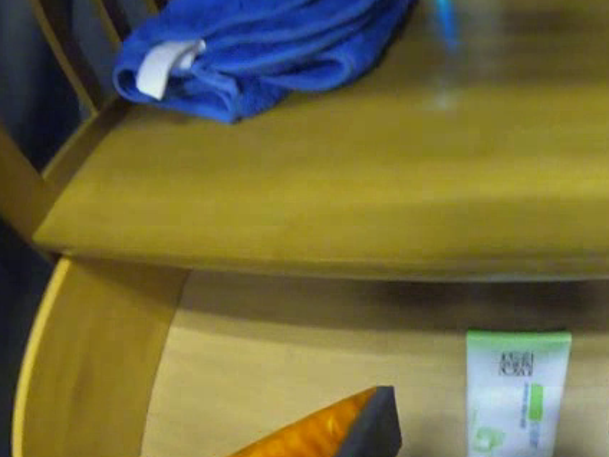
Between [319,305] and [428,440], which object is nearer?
[428,440]

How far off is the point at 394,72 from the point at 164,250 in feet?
0.513

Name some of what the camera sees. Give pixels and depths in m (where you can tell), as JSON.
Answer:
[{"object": "open drawer", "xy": [247, 380], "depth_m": 0.282}, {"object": "folded blue towel", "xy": [277, 17], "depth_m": 0.225}, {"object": "white tube", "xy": [509, 443]}]

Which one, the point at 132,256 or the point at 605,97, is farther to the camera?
the point at 132,256

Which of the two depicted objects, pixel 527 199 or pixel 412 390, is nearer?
pixel 527 199

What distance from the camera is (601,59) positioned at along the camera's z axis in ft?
0.622

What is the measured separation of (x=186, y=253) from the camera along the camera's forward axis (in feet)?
0.668

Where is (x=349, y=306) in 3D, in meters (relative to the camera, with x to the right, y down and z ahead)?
(0.026, 0.055, 0.288)

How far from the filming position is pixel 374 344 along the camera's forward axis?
10.42 inches

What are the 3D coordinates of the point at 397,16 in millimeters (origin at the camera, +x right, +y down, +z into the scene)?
(43, -137, 240)

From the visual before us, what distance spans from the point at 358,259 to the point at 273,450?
0.081 metres

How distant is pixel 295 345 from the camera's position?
28.3cm

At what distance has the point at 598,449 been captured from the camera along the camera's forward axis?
0.173m

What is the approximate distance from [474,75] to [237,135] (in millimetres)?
129

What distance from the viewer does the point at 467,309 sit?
25.4 cm

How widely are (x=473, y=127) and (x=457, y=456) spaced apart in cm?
18.5

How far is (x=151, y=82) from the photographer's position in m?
0.254

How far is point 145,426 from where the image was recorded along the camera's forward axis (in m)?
0.292
